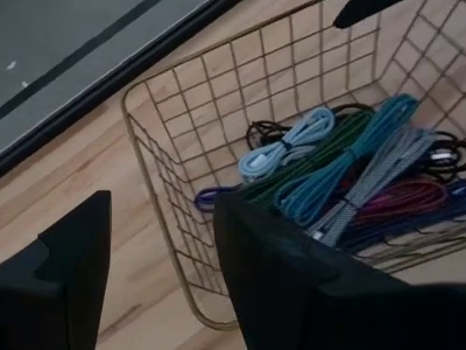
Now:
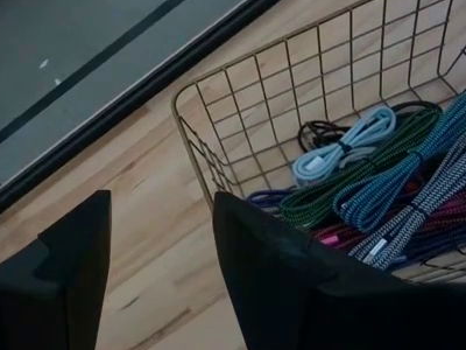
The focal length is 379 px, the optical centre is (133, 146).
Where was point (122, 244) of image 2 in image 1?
hidden
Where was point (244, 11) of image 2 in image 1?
[199, 15]
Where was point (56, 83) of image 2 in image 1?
[23, 85]
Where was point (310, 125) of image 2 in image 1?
[257, 125]
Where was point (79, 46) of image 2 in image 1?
[48, 48]
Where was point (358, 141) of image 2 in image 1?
[299, 140]
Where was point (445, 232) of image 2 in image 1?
[374, 225]
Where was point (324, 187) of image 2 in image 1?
[267, 183]
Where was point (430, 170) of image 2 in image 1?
[361, 167]
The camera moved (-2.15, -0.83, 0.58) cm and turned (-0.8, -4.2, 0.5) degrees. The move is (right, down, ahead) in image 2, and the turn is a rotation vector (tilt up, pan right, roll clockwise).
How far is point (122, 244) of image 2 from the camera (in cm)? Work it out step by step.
Match in image 1: hidden, so can't triangulate
Depth by eye ≈ 43.2 cm
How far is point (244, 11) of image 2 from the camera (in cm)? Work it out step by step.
Match in image 1: (199, 15)
Lens distortion: small
With the camera's turn undone = (199, 15) rotated by (0.8, 4.2, -0.5) degrees = (227, 6)
Disparity in x = 227 - 244 = -17 px
Pixels from centre = 227 - 133 = 94 px
Depth = (focal length * move right - pixels from centre * move ahead) / disparity = (379 * (-2.15) - 94 * 0.58) / (-17) = (-814.85 - 54.52) / (-17) = -869.37 / (-17) = 51.1 cm
